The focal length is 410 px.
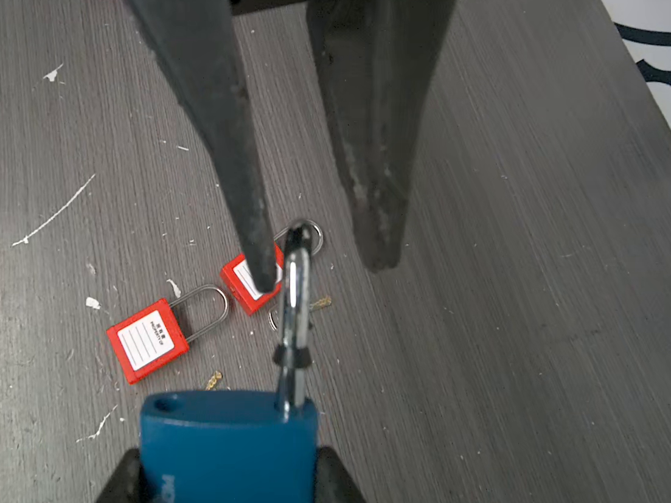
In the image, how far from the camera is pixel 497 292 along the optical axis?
0.394 meters

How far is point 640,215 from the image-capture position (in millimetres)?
478

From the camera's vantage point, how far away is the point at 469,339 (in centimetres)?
37.2

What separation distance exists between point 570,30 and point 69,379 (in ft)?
1.977

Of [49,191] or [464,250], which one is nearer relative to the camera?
[49,191]

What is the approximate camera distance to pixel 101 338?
0.263m

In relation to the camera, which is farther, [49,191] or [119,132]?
[119,132]

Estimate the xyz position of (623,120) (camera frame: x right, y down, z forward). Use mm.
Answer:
(284, -129, 511)

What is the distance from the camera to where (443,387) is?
13.83 inches

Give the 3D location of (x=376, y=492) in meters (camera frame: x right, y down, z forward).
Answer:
(0.024, 0.157, 0.310)

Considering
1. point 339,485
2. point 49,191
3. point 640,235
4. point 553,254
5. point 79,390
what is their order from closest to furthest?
point 339,485 → point 79,390 → point 49,191 → point 553,254 → point 640,235

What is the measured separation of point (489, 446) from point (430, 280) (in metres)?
0.121

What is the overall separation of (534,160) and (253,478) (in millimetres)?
442

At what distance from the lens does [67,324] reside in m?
0.257

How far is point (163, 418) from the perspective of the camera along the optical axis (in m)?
0.076

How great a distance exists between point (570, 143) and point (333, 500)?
479mm

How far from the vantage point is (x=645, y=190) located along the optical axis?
490 millimetres

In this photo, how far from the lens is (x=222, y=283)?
1.006 ft

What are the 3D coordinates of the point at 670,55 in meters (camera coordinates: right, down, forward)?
(0.342, -0.199, 0.539)

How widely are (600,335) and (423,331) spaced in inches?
6.34

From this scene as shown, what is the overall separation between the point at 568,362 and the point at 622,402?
4.9 cm

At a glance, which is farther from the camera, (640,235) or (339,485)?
(640,235)

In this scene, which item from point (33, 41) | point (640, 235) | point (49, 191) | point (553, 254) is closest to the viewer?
point (49, 191)
